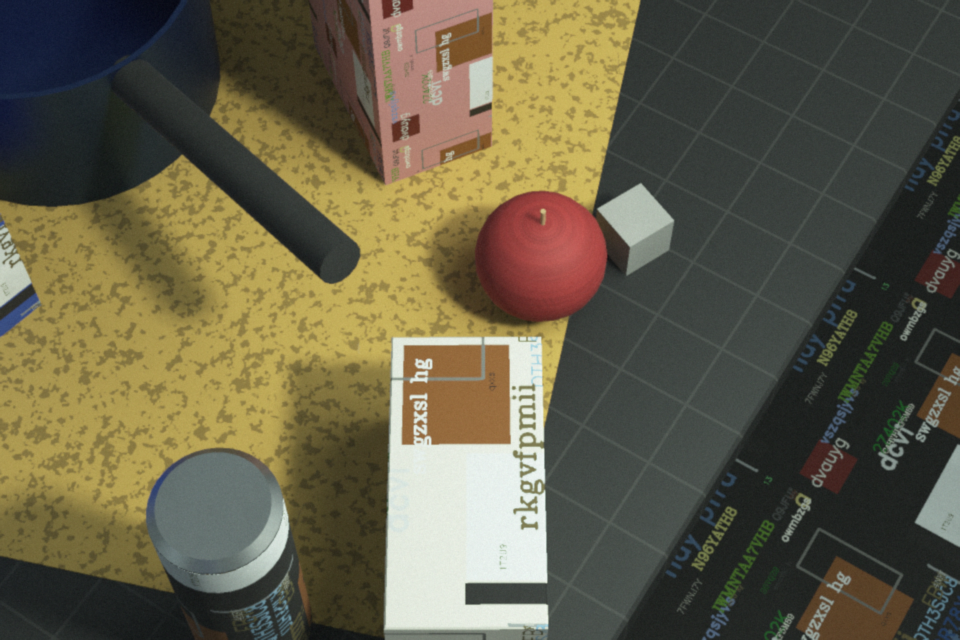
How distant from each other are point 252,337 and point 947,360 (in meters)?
1.240

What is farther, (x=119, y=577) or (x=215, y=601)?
(x=119, y=577)

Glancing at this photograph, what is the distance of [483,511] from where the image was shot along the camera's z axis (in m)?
0.707

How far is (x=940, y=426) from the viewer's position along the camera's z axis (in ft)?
6.104

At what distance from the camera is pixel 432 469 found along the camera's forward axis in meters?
0.717

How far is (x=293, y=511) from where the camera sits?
0.793 meters

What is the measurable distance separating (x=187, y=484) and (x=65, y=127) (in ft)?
0.810

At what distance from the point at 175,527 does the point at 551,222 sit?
0.252 metres

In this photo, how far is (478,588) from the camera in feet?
2.264

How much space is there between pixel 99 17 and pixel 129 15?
1.7 cm

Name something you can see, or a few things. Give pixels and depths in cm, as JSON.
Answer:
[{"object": "box", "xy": [466, 490], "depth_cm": 71.2}, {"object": "can", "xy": [229, 548], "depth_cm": 64.0}]

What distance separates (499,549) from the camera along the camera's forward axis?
0.699 metres

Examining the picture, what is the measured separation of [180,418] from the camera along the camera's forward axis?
81.7cm

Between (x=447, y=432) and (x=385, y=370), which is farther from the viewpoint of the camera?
(x=385, y=370)

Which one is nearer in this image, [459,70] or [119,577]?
[119,577]

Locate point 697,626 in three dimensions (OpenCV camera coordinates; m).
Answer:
(0.225, 0.317, 1.746)

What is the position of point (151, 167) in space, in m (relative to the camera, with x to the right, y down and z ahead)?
(-0.171, -0.080, 0.881)

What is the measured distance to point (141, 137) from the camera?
856 millimetres
